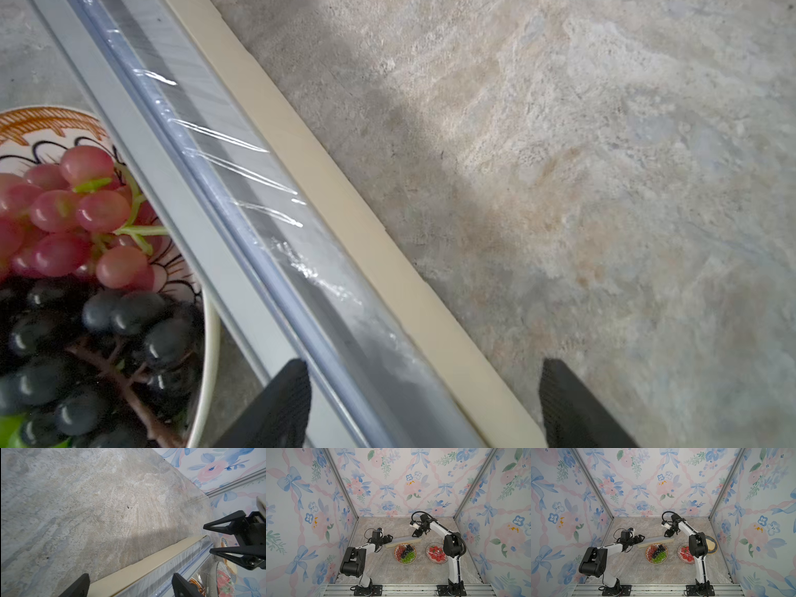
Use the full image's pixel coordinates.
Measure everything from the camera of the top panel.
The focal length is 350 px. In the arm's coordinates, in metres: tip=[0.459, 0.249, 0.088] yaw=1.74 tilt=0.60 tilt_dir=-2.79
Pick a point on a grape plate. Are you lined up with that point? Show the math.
Grape plate: pixel (26, 124)
Spot straight below the gripper: (451, 315)
Error right in the image ≈ -0.213 m
Error up in the image ≈ 0.083 m
Image right, in the arm's axes = (cos(yaw), sin(yaw)) = (cos(1.74), sin(1.74)) = (-0.168, 0.986)
Image up, in the arm's axes = (-sin(yaw), cos(yaw)) = (-0.986, -0.168)
Move = error right × image right + error up × image up = -0.213 × (-0.168, 0.986) + 0.083 × (-0.986, -0.168) = (-0.046, -0.224) m
Target = tip + move = (0.459, 0.249) + (-0.046, -0.224) = (0.413, 0.025) m
Length of the move = √((-0.046)² + (-0.224)²) = 0.229 m
Lined up (within 0.02 m)? 0.229 ≥ 0.02, so no
